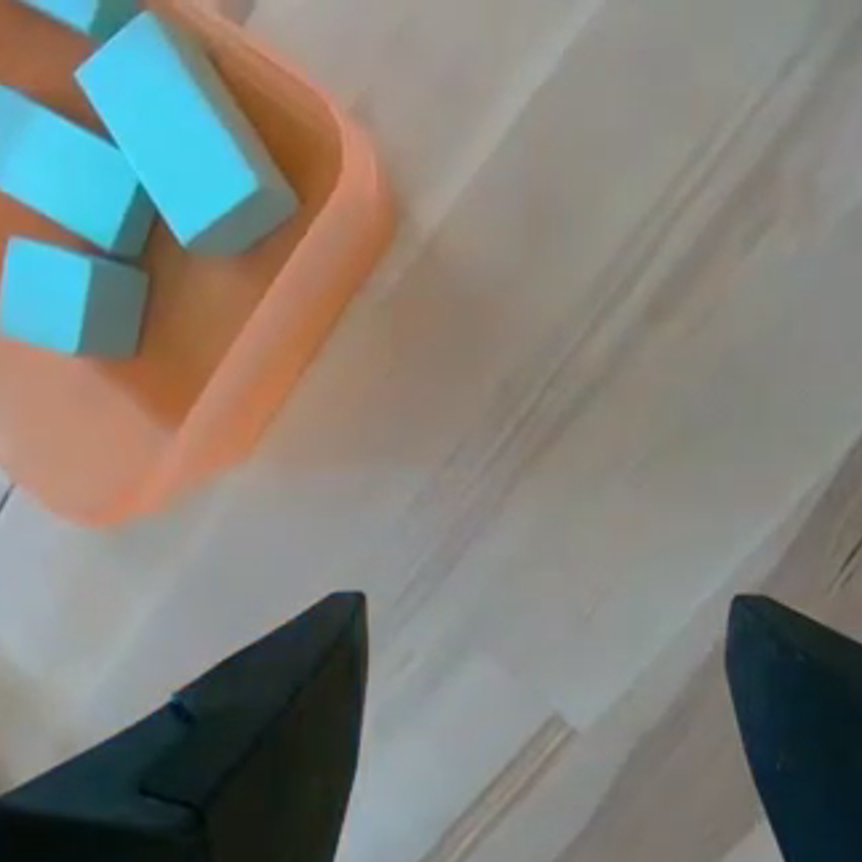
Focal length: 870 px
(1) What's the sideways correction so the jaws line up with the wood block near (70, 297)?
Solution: 133 millimeters left
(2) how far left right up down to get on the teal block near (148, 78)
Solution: 105 millimeters left, 81 millimeters up
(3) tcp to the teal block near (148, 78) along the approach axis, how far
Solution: Approximately 169 millimeters
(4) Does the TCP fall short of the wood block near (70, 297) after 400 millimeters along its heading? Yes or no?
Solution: No
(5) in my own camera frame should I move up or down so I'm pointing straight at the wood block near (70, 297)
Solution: Up
